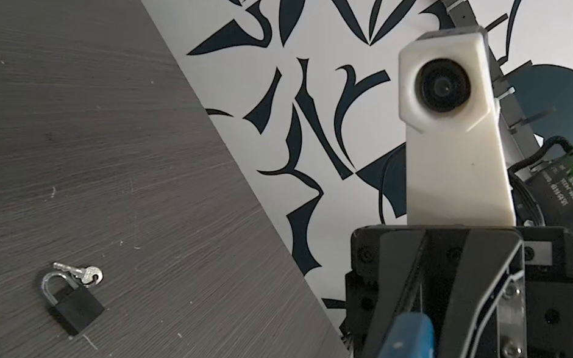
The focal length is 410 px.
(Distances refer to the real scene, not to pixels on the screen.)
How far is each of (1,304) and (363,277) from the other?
307mm

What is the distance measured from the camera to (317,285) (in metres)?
0.810

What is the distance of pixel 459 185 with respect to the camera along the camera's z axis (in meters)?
0.165

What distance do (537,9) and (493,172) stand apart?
594mm

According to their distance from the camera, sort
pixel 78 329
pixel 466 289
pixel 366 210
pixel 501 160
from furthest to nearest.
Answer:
pixel 366 210 → pixel 78 329 → pixel 501 160 → pixel 466 289

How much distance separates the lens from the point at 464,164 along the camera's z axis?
0.527 ft

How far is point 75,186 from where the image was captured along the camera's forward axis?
1.546 ft

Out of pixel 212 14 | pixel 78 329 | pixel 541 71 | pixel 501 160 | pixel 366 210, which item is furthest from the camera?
pixel 212 14

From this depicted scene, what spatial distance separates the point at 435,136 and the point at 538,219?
9.8cm

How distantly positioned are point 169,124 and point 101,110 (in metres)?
0.107

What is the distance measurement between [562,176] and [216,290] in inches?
17.22

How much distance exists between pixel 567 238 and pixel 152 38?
703 millimetres

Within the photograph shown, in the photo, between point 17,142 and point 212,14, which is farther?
point 212,14

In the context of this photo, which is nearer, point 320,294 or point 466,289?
point 466,289

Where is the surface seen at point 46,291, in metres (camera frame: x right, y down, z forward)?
(-0.184, 0.087, 0.389)

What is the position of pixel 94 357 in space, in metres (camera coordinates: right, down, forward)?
(-0.153, 0.142, 0.393)

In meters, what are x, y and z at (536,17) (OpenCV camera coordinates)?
(0.403, -0.245, 0.593)

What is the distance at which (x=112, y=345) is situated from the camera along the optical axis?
41.1cm

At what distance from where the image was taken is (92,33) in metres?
0.622

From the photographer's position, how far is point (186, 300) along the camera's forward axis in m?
0.502

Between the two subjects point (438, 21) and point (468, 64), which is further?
point (438, 21)

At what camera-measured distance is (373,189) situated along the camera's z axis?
0.738 meters

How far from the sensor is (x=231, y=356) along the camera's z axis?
51.2 centimetres
